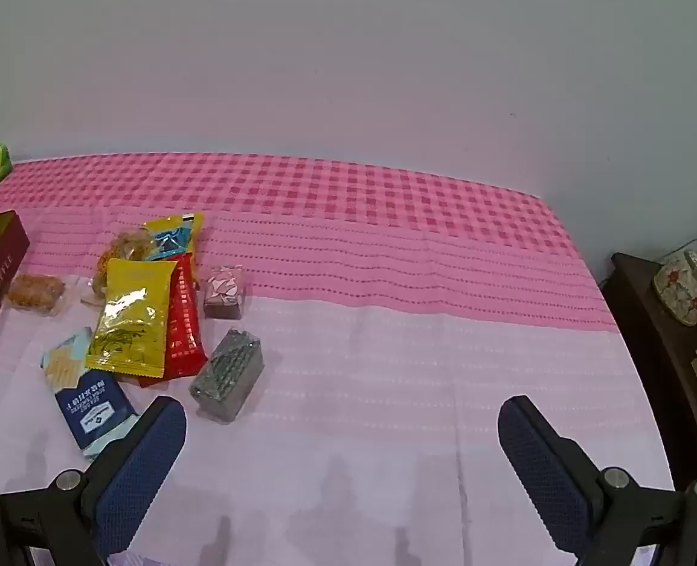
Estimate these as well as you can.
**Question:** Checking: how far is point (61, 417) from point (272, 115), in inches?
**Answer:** 18.6 in.

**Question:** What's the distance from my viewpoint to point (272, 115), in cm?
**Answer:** 50.8 cm.

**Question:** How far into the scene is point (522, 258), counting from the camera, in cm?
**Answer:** 43.4 cm.

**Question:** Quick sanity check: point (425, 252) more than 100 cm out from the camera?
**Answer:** No.

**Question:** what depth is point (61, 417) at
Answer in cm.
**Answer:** 22.0 cm.

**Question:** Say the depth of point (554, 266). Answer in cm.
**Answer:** 43.5 cm.

